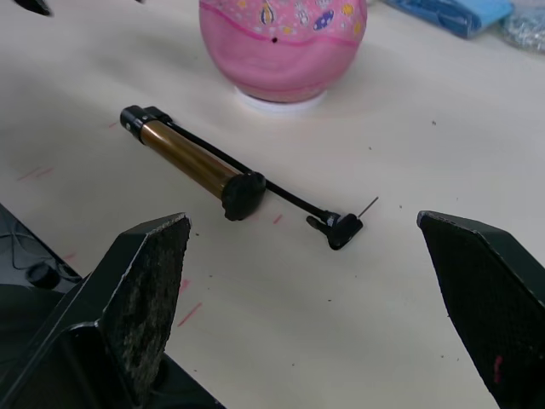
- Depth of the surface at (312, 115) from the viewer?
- 0.384 meters
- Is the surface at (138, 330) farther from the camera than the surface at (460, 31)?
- no
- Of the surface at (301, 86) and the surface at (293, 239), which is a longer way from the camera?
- the surface at (301, 86)
